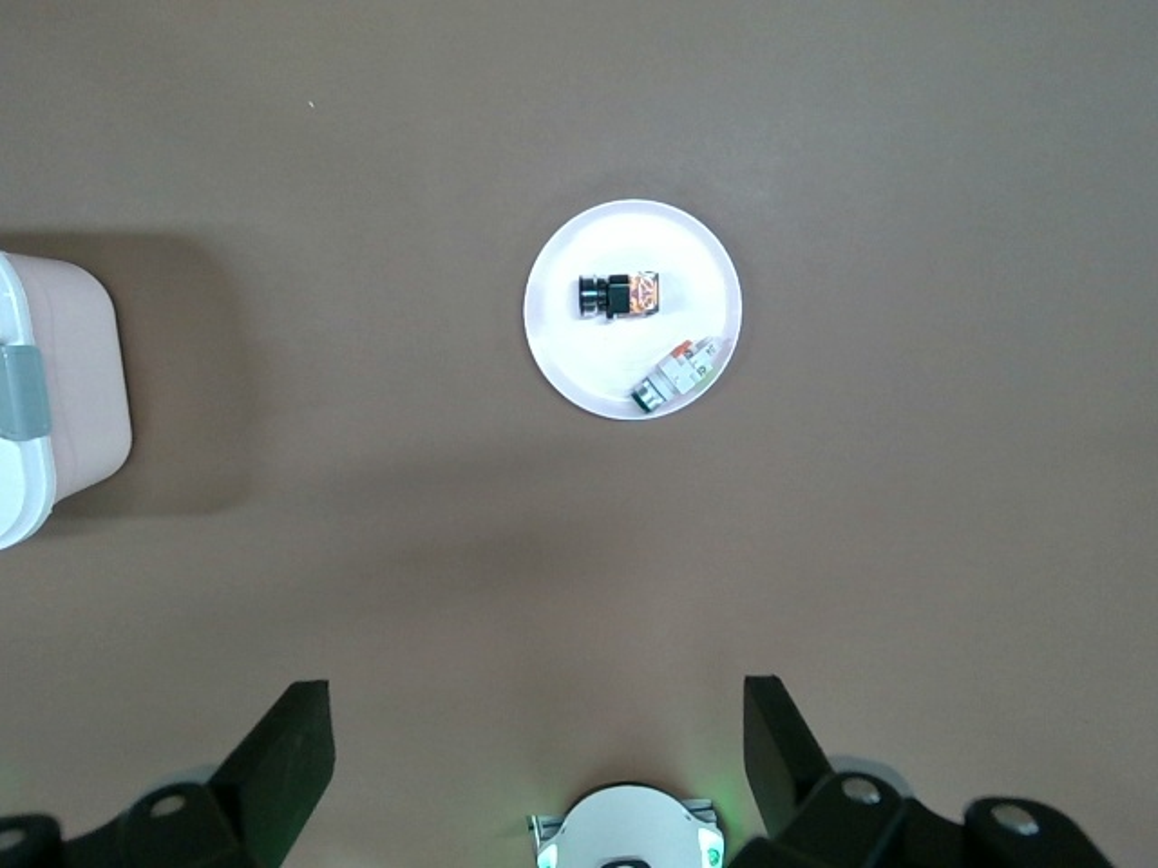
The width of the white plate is 0.184 metres.
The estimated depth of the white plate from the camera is 0.616 metres.
